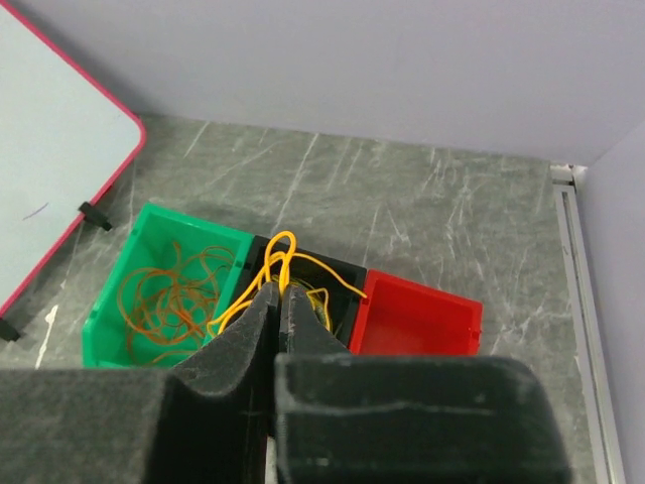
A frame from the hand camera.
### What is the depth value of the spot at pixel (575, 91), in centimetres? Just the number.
50.4

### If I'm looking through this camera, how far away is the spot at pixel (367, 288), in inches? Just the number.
17.2

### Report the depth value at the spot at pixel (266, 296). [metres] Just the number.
0.126

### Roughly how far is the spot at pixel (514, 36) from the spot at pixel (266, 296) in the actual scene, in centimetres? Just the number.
44.1

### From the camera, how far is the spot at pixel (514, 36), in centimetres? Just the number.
44.5

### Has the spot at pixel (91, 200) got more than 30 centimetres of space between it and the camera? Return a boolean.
True

